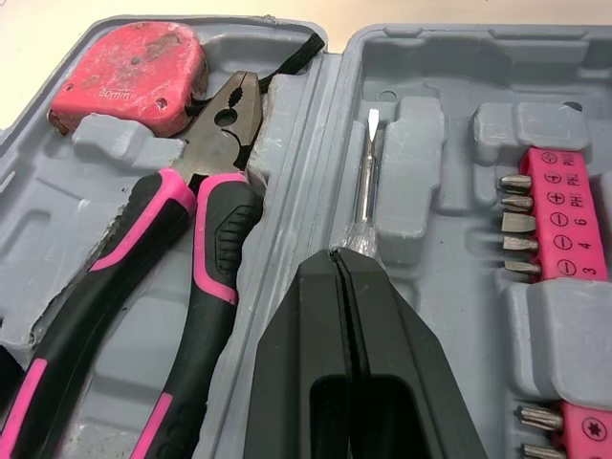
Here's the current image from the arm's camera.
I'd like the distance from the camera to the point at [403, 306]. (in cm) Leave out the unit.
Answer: 7.3
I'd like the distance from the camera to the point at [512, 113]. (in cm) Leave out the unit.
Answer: 13.0
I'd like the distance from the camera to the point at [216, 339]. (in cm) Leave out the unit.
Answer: 10.2
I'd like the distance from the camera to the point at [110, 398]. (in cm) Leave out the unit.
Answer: 10.5
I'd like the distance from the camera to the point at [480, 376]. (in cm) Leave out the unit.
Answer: 9.7
